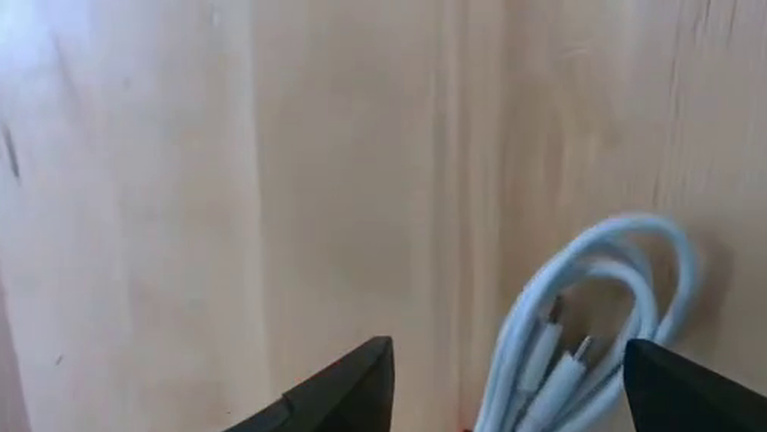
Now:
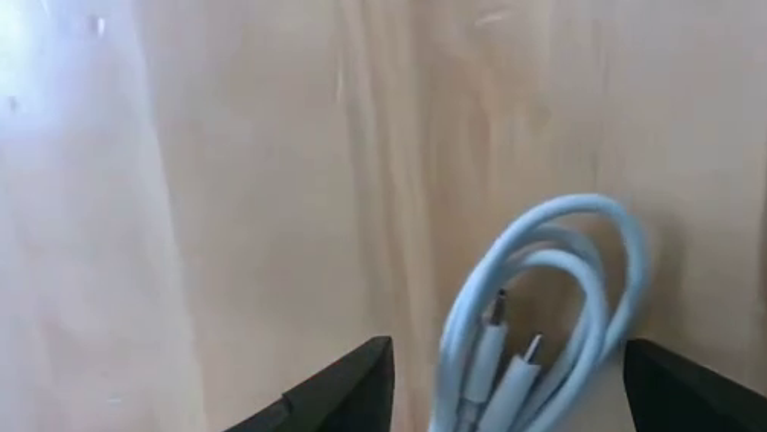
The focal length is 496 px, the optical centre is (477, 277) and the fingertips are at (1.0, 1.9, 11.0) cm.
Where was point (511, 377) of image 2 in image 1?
[560, 372]
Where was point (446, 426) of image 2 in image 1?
[497, 412]
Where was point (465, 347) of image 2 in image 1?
[523, 342]
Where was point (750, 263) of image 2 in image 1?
out of view
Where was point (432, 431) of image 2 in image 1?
[482, 416]
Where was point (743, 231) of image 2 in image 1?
out of view
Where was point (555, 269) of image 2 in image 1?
[612, 279]
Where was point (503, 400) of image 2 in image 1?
[551, 392]
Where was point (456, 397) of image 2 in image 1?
[510, 386]
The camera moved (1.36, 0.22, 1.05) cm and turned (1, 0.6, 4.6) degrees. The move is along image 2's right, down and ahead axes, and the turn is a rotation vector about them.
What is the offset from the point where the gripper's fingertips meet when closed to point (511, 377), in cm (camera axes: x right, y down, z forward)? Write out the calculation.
Same point in image 1: (560, 372)
Lens distortion: small
Corrected for the turn = (560, 372) rotated by (-1, -0.6, -4.6) degrees = (563, 374)
Shift in x = 563 - 511 = 52 px
Pixels from centre = 563 - 477 = 86 px
Depth = (focal length · move right - pixels from centre · move ahead) / shift = (496 · 1.36 - 86 · 1.05) / 52 = (674.56 - 90.3) / 52 = 584.26 / 52 = 11.2 cm
Right of the camera = (x - centre x) · depth / focal length = (511 - 477) · 11.2 / 496 = 0.8 cm
Down from the camera = (y - centre y) · depth / focal length = (377 - 277) · 11.2 / 496 = 2.3 cm
From the fingertips = (right, down, depth) - fingertips = (0.8, 2.3, 11.2) - (1.0, 1.9, 11.0) = (-0.2, 0.4, 0.2) cm
Between the fingers? yes
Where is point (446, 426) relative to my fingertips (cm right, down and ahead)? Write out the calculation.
Same point in image 1: (497, 412)
Lens distortion: small
Corrected for the turn = (497, 412) rotated by (-1, -0.6, -4.6) degrees = (503, 419)
Shift in x = 503 - 446 = 57 px
Pixels from centre = 503 - 477 = 26 px
Depth = (focal length · move right - pixels from centre · move ahead) / shift = (496 · 1.36 - 26 · 1.05) / 57 = (674.56 - 27.3) / 57 = 647.26 / 57 = 11.4 cm
Right of the camera = (x - centre x) · depth / focal length = (446 - 477) · 11.4 / 496 = -0.7 cm
Down from the camera = (y - centre y) · depth / focal length = (426 - 277) · 11.4 / 496 = 3.4 cm
From the fingertips = (right, down, depth) - fingertips = (-0.7, 3.4, 11.4) - (1.0, 1.9, 11.0) = (-1.7, 1.5, 0.4) cm
Between the fingers? maybe
